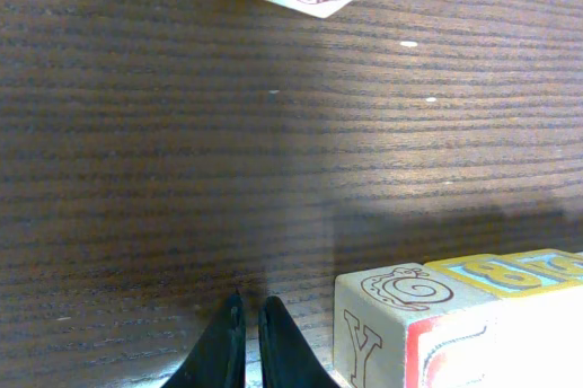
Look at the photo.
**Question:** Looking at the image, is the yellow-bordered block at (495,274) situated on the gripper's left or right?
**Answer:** Right, that's it.

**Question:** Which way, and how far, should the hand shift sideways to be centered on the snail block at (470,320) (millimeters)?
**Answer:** I'd say 51mm to the right.

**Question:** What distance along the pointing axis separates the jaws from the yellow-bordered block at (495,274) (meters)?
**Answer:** Roughly 0.010m.

